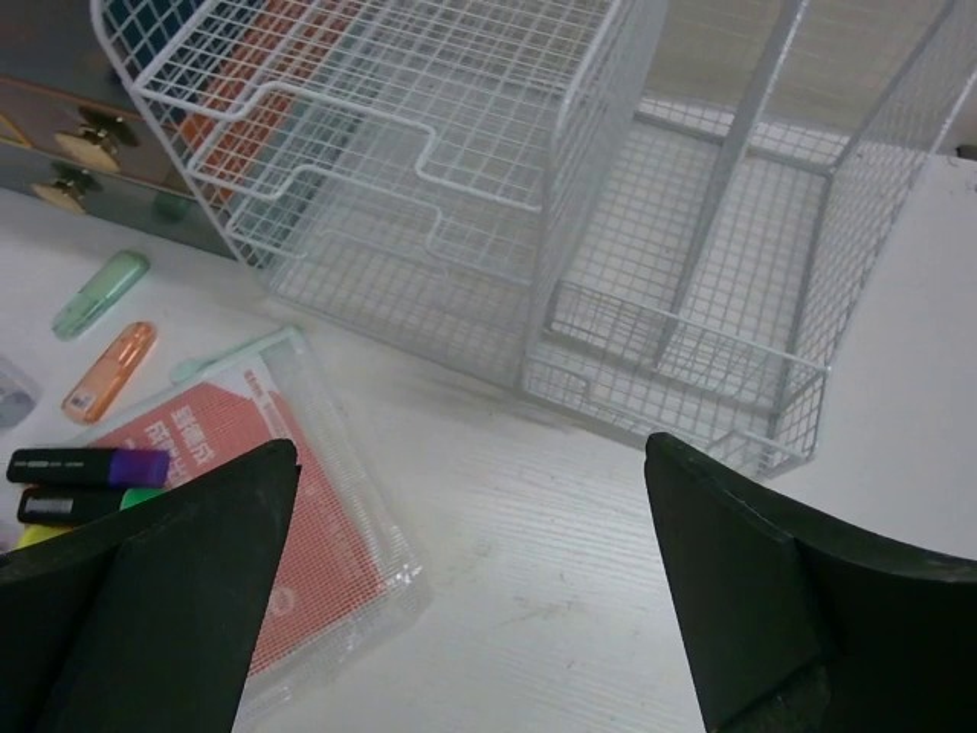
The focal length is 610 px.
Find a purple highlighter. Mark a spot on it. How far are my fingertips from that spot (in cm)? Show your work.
Where the fingertips would meet: at (470, 449), depth ~ 14.9 cm
Purple highlighter: at (49, 466), depth ~ 40.9 cm
Ahead = object depth - fingertip depth = 40.9 - 14.9 = 26.0 cm
Right of the fingertips ~ -29.8 cm
Down from the fingertips ~ 4.6 cm
Total distance = sqrt(ahead**2 + right**2 + down**2) = sqrt(26.0**2 + (-29.8)**2 + 4.6**2) = 39.8 cm
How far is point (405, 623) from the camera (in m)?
0.38
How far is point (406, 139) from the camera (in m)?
0.55
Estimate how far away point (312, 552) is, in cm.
40.0
